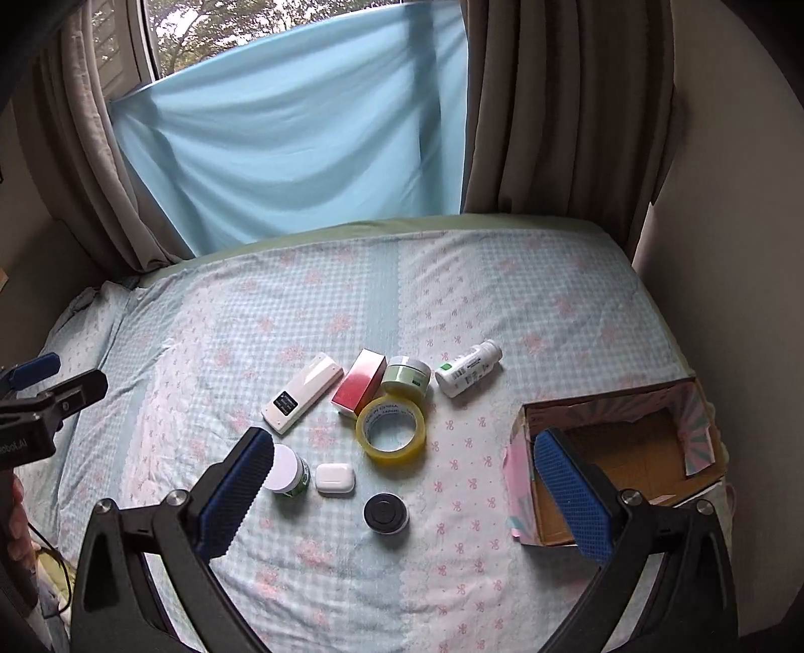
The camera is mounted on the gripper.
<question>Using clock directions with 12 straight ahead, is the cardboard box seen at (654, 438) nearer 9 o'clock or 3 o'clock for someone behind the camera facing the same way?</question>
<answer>3 o'clock</answer>
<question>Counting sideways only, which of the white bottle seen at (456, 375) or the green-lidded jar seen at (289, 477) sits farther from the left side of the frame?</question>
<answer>the white bottle</answer>
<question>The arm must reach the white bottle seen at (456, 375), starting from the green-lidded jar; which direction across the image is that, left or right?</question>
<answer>right</answer>
